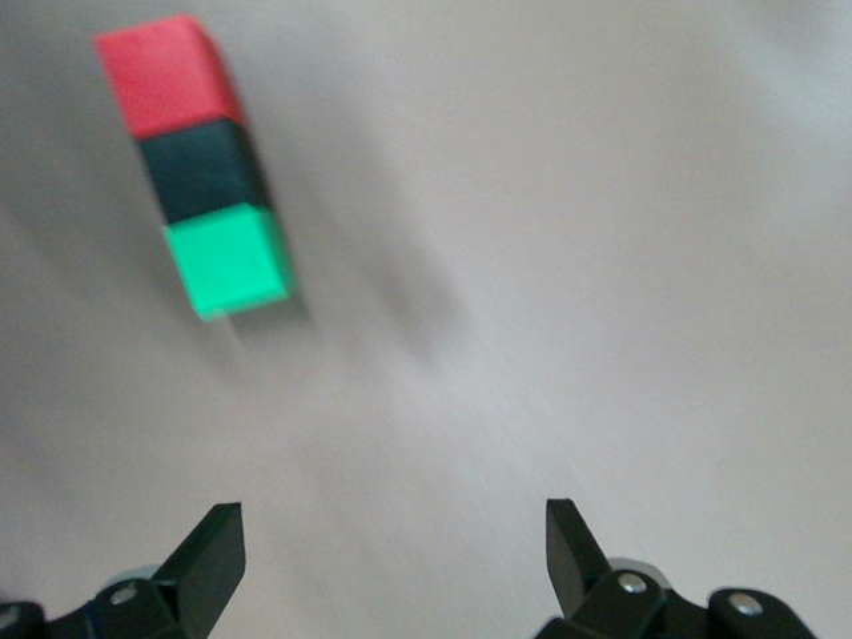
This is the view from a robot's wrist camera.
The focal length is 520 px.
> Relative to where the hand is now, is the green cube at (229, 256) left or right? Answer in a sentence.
In the photo, the green cube at (229, 256) is found to the left of the gripper.
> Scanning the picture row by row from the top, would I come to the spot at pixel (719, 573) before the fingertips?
No.
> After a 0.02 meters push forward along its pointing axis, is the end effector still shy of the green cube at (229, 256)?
Yes.
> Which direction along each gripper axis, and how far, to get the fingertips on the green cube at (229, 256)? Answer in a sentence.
In the gripper frame, the offset from the fingertips to the green cube at (229, 256) is 0.063 meters left, 0.080 meters up and 0.037 meters forward.
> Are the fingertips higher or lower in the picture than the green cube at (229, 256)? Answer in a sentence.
In the picture, the fingertips appear lower than the green cube at (229, 256).
